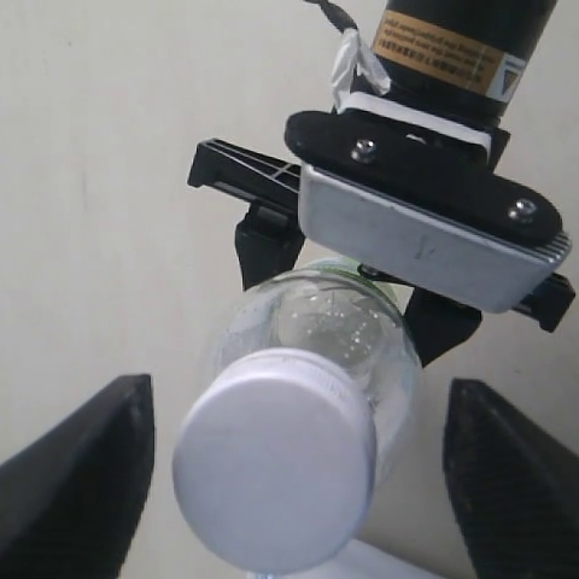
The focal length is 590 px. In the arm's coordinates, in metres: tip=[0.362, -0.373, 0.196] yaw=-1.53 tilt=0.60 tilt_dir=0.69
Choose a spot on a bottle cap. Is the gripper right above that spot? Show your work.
Bottle cap: pixel (275, 456)
Spot straight below the gripper: (307, 421)
Offset right in the picture ≈ -0.002 m
Offset up in the picture ≈ -0.005 m
Picture right, in the arm's axes = (cos(yaw), sin(yaw)) = (cos(-1.53), sin(-1.53)) = (0.041, -0.999)
Picture up, in the arm's axes = (-sin(yaw), cos(yaw)) = (0.999, 0.041)
Move = offset right × picture right + offset up × picture up = -0.002 × (0.041, -0.999) + (-0.005) × (0.999, 0.041) = (-0.005, 0.002) m
New position = tip + move = (0.362, -0.373) + (-0.005, 0.002) = (0.357, -0.371) m
Length of the move = √((-0.005)² + 0.002²) = 0.005 m
Lined up (within 0.02 m)? 0.005 < 0.02, so yes
